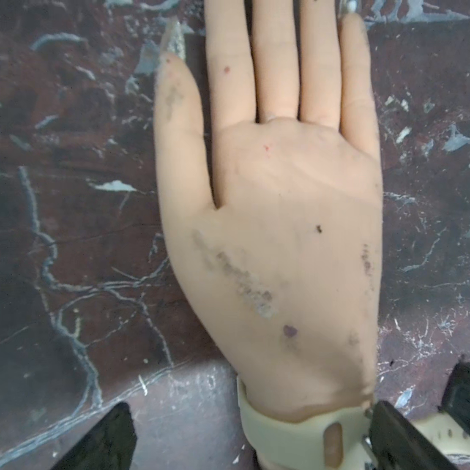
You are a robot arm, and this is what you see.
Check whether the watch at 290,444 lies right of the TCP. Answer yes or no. Yes.
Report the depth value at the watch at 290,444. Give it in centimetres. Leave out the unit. 9.8
